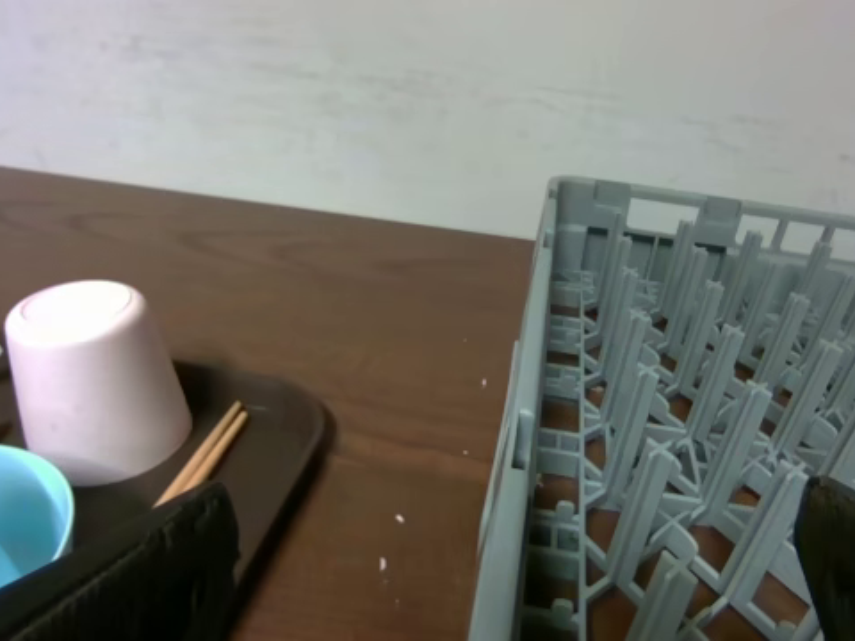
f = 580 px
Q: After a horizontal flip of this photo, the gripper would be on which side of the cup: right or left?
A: Left.
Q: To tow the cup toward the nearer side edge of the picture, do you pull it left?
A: Yes.
